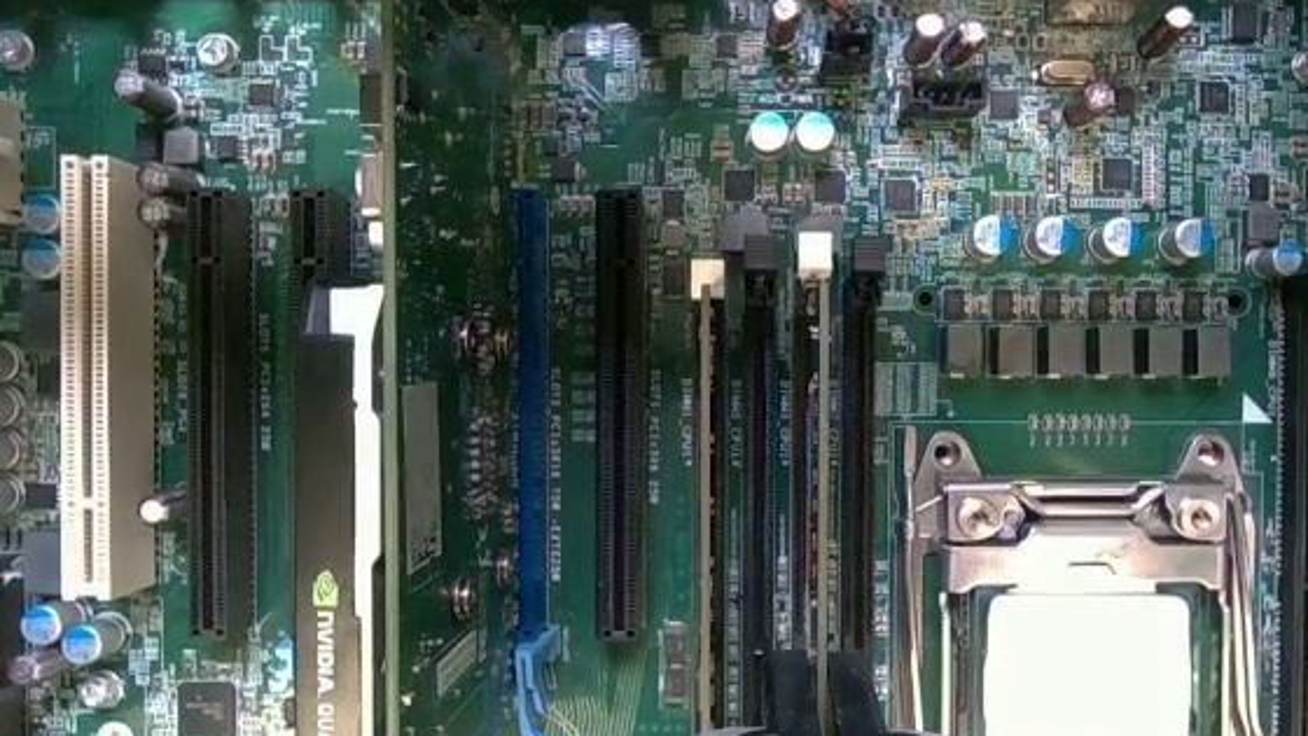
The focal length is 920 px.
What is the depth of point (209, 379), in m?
0.184
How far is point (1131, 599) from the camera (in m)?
0.188
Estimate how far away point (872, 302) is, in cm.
18.3
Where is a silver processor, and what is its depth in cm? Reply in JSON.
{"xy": [1087, 678], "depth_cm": 18.8}
